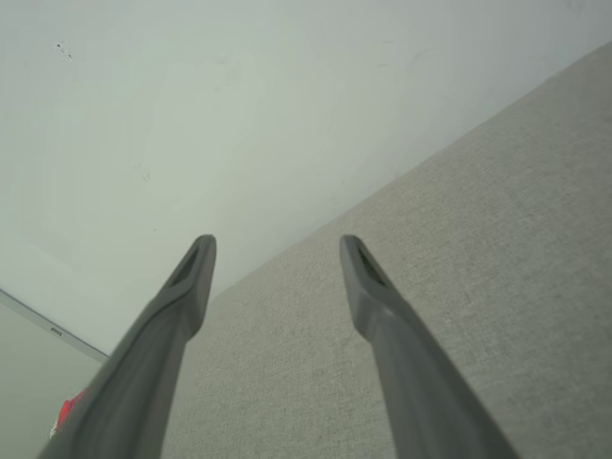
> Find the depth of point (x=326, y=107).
56.5 cm
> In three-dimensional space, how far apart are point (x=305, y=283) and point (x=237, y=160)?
34.5 cm
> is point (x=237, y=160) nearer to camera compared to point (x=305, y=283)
no
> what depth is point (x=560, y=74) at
36.8 cm
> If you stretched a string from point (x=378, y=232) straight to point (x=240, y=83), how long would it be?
38.0 cm
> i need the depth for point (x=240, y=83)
54.5 cm
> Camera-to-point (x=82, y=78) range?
54.7 cm
